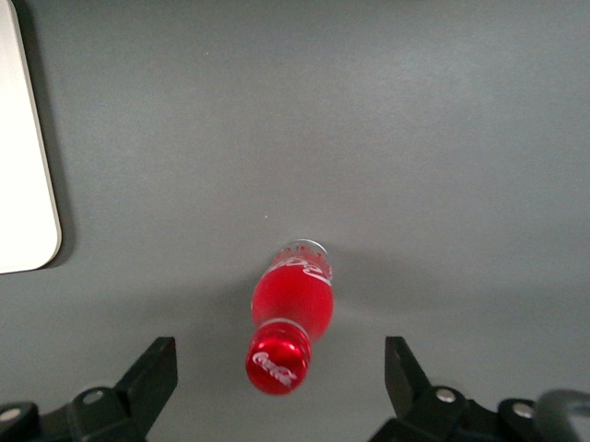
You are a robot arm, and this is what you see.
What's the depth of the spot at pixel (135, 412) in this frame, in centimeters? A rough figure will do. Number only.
11
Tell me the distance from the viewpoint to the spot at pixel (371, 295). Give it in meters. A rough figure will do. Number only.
0.33
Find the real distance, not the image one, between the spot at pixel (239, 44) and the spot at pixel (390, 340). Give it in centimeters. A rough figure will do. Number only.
28
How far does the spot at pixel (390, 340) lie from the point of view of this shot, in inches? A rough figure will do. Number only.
5
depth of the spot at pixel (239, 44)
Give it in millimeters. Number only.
311
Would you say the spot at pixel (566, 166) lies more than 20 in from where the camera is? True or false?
false
